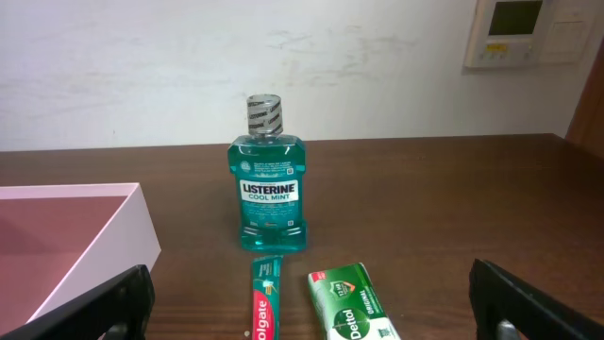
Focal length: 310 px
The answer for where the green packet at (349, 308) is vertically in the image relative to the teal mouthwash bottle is down.
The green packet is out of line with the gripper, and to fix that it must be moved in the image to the left.
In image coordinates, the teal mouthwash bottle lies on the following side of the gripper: left.
